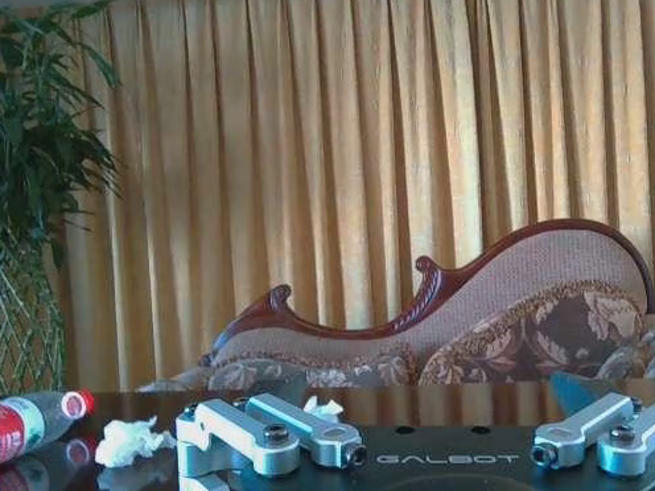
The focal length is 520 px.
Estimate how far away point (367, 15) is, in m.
2.474
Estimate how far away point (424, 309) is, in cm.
194.5
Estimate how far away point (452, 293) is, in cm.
193.5
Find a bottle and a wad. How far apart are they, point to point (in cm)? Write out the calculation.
Bottle: pixel (28, 424), depth ≈ 54.8 cm
Wad: pixel (131, 438), depth ≈ 52.2 cm
Offset in the image plane ≈ 12.4 cm
Depth offset = 54.8 - 52.2 = 2.6 cm
Straight-line distance = sqrt(offset in the image plane^2 + depth offset^2) = sqrt(12.4^2 + 2.6^2) = 12.7 cm
